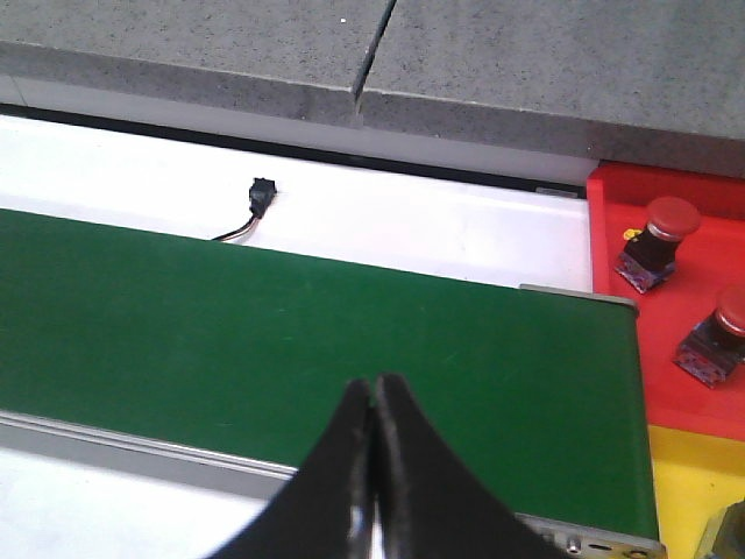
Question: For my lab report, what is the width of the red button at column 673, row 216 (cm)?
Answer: About 3.7 centimetres.

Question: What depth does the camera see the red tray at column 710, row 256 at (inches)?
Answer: About 19.8 inches.

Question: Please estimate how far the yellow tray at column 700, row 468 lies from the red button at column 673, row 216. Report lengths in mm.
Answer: About 177 millimetres.

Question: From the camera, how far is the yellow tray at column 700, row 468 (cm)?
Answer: About 38.3 centimetres.

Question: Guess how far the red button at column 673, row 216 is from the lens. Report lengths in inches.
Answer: About 16.8 inches.

